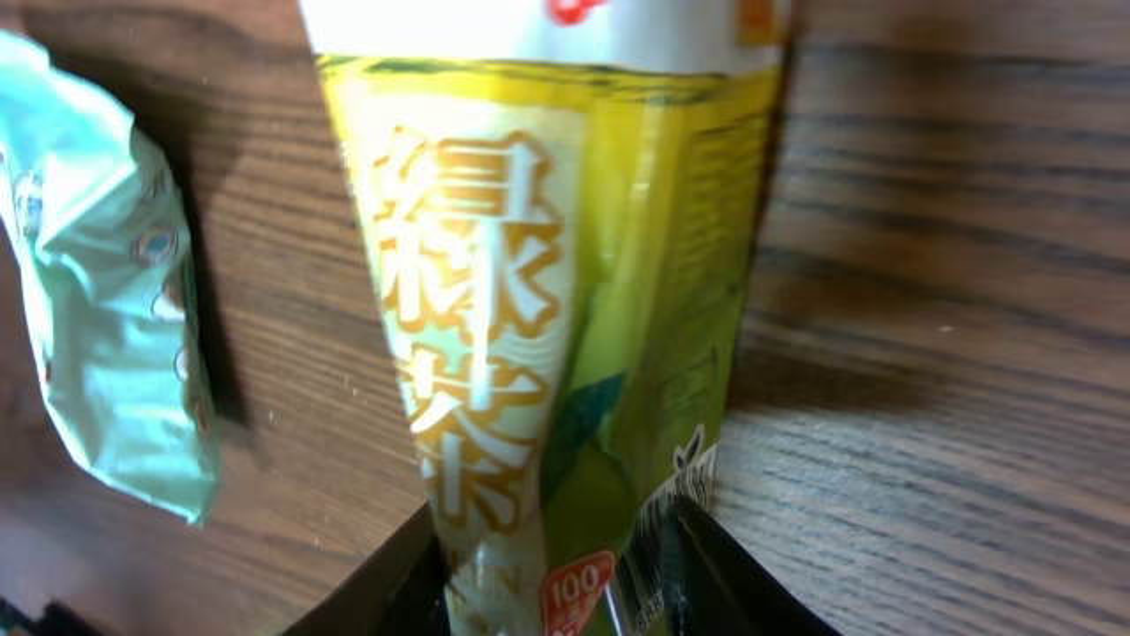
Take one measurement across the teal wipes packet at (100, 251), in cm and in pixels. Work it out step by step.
Physical span ≈ 11.3 cm
Opposite edges: (59, 71), (158, 505)
Span in the image = √((158 − 59)² + (505 − 71)²) = 445 px
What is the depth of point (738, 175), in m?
0.082
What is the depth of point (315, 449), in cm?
17.2
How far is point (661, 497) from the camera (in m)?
0.088
